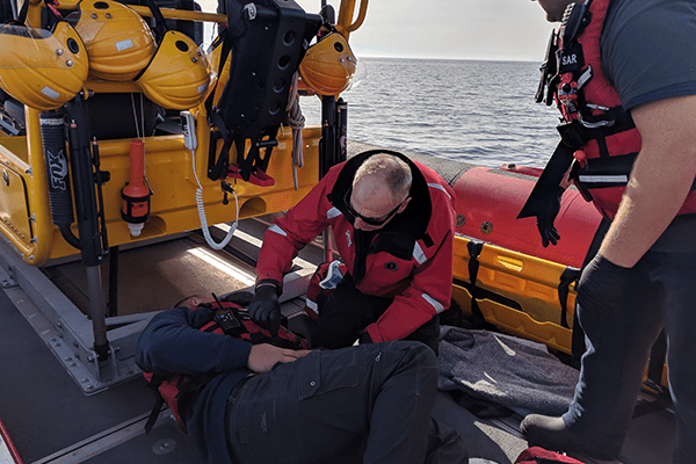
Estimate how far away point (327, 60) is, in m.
2.551
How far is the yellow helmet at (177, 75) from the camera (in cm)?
211.1
